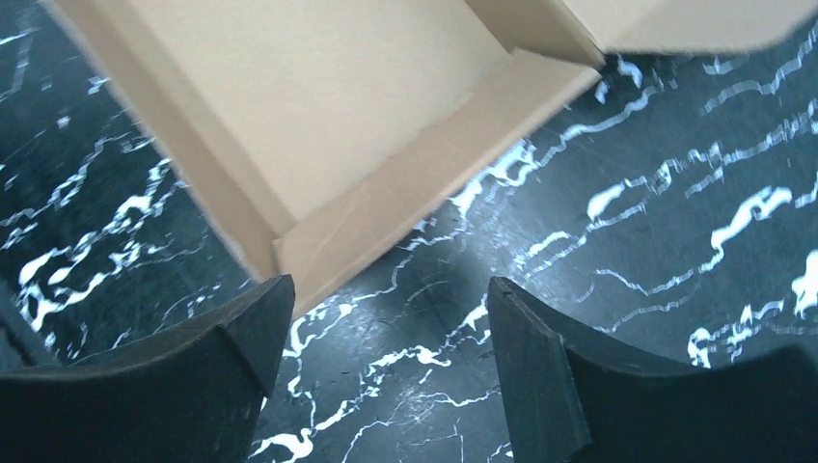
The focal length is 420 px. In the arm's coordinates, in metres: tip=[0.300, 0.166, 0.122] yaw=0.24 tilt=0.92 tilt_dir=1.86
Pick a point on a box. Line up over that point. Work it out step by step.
Box: at (328, 108)
Where the gripper would land: (406, 272)
Error right in the picture ≈ -0.047 m
Error up in the picture ≈ 0.100 m
Picture right, in the arm's axes = (cos(yaw), sin(yaw)) = (cos(0.24), sin(0.24)) = (0.971, 0.238)
Picture up, in the arm's axes = (-sin(yaw), cos(yaw)) = (-0.238, 0.971)
Move = error right × picture right + error up × picture up = -0.047 × (0.971, 0.238) + 0.100 × (-0.238, 0.971) = (-0.069, 0.086) m
Target = tip + move = (0.300, 0.166) + (-0.069, 0.086) = (0.231, 0.252) m
Distance to move = √((-0.069)² + 0.086²) = 0.110 m
Lined up before the move (within 0.02 m)? 0.110 ≥ 0.02, so no
